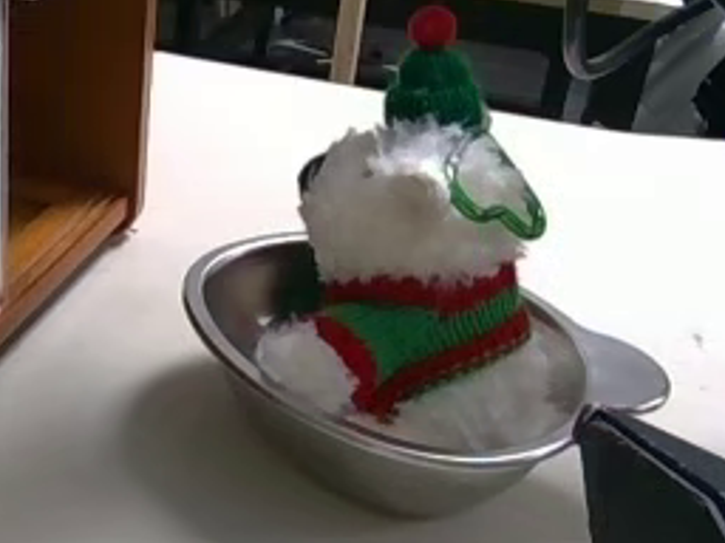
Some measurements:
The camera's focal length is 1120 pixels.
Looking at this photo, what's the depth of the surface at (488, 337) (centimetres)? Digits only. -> 34.4
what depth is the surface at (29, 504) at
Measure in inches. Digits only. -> 12.2
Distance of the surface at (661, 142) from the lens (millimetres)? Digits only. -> 711
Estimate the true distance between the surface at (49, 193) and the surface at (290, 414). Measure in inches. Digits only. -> 7.3
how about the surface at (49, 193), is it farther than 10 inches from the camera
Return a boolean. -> true
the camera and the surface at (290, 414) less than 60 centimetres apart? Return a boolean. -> true
